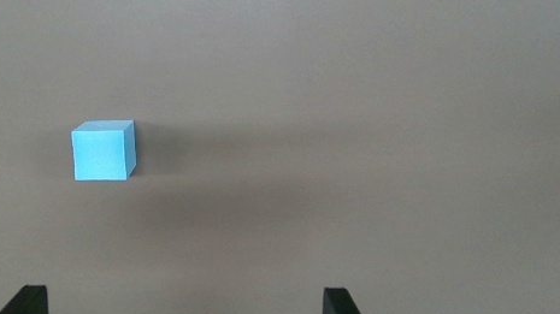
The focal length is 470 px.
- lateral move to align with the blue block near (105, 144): 4.6 in left
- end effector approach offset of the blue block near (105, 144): 14.5 in
